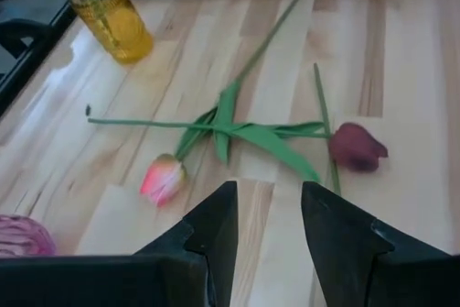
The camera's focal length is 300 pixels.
From the camera, how far is the pink tulip @ (165, 178)?

265 mm

In the direction the fingers point, how far is the thin green stem @ (315, 67) ahead of the jaws?

238 mm

Horizontal alignment with the dark red tulip @ (356, 150) requires moving which way, left or right?

right

Approach-axis distance from fingertips to the dark red tulip @ (356, 150), please.

128 mm

What planar move lines the claw up with the thin green stem @ (315, 67), no forward motion?

69 mm to the right, 25 mm up

So is the pink tulip @ (165, 178) left of the fingers, or right of them?

left

Estimate depth: the long leaf @ (256, 134).

283 mm

